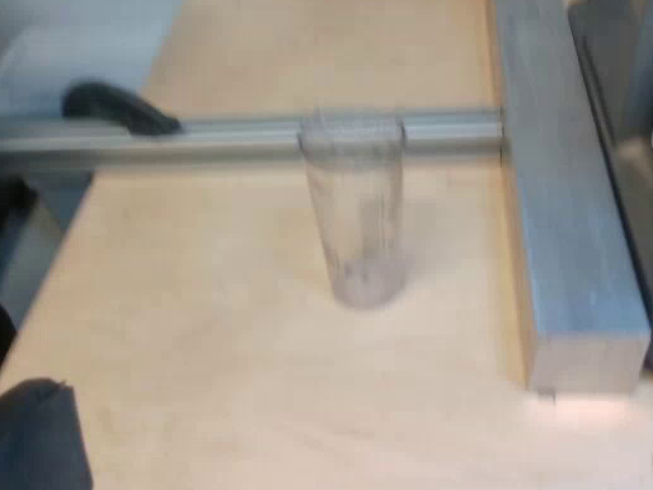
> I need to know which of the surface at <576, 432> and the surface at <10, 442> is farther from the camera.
surface at <576, 432>
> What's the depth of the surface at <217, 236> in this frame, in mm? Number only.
486
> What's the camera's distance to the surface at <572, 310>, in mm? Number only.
356
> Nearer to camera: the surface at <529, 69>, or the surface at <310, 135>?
surface at <310, 135>
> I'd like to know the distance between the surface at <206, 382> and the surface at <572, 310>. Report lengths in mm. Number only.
189
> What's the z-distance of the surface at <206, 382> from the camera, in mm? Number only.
408
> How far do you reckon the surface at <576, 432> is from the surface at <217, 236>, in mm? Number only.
242
